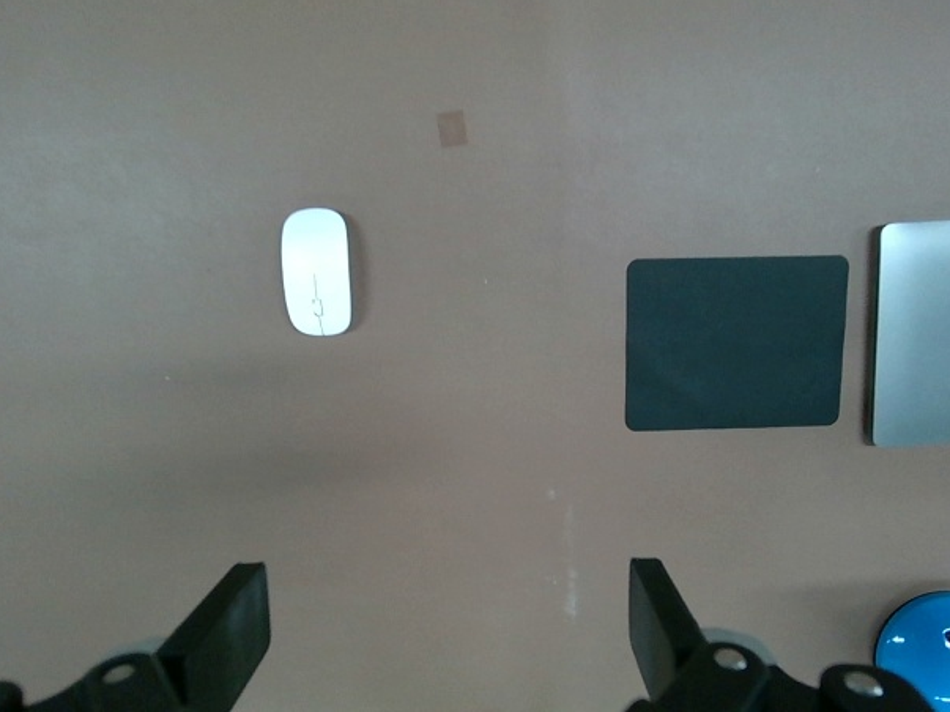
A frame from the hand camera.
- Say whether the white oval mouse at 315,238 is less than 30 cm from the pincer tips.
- No.
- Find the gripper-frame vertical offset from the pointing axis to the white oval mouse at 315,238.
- Up: 11.9 cm.
